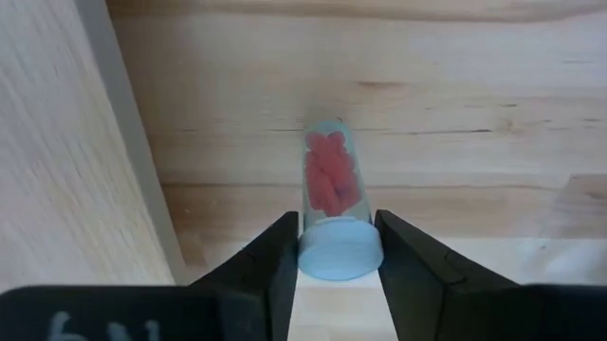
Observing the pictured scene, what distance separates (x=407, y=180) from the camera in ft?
0.508

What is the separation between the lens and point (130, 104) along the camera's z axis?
0.094 meters

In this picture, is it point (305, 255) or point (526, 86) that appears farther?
point (526, 86)

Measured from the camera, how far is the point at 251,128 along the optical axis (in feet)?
0.461

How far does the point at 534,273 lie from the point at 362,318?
0.113 meters

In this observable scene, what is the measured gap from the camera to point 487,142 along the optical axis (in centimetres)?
14.3

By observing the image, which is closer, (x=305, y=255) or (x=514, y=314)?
(x=514, y=314)

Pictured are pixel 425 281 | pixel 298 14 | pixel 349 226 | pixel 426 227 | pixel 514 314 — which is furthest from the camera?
pixel 426 227

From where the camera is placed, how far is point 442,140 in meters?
0.143

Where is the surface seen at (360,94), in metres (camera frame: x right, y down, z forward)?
(0.023, -0.034, 0.132)

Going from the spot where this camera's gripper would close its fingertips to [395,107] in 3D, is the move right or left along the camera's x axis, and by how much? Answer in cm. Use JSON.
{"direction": "right", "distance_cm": 2.9}

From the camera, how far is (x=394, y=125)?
0.139 metres

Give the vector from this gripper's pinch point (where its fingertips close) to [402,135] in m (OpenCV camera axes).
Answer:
(0.034, -0.036, 0.033)

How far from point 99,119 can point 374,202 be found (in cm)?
12.5

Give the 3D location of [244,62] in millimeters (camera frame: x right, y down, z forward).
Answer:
(-25, -45, 125)

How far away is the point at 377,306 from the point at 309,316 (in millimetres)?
48

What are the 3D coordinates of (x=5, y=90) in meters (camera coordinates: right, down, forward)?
(-0.083, -0.023, 0.083)

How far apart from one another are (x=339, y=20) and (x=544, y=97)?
9.6 cm

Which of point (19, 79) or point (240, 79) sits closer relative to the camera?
point (19, 79)

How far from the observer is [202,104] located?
13.5 centimetres

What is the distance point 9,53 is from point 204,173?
0.278ft

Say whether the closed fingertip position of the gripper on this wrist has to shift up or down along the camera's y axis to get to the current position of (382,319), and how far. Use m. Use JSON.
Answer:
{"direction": "down", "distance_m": 0.085}

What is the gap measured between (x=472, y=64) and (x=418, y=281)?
0.099 metres

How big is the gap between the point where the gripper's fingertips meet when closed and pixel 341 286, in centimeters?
10.4

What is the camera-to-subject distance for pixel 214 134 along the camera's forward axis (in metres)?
0.142

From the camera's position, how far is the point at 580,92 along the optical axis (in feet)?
0.429

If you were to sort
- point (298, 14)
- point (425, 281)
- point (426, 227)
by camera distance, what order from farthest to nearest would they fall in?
point (426, 227) → point (298, 14) → point (425, 281)
